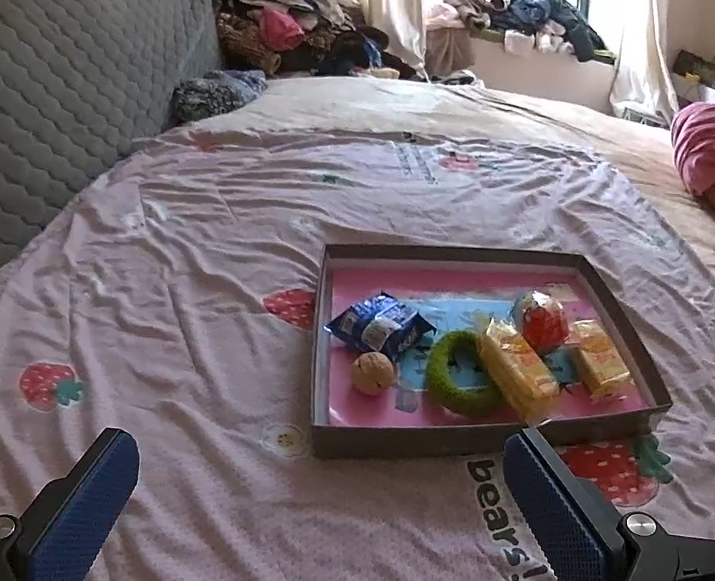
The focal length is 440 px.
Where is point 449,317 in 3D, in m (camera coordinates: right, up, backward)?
(0.088, -0.026, -0.417)

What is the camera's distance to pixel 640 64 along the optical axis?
2.138 metres

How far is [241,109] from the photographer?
1107mm

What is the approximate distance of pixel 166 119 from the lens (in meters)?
1.029

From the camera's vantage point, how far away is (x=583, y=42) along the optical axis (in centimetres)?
228.3

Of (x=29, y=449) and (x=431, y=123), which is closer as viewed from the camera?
(x=29, y=449)

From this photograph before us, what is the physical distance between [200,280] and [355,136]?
50.9 centimetres

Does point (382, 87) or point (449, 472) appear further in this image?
point (382, 87)

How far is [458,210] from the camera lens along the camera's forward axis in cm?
58.1

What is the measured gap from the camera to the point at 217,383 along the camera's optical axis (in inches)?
13.30

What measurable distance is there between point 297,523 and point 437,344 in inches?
7.25

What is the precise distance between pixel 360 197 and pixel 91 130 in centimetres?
58.0

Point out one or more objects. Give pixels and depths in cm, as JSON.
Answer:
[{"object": "bedsheet", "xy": [162, 316], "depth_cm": 39.9}]

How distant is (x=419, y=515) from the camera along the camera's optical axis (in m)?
0.261

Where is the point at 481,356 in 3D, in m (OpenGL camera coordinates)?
(0.099, -0.052, -0.336)

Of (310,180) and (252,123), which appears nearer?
(310,180)

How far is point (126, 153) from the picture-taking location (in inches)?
33.43

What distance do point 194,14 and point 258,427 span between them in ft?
4.549
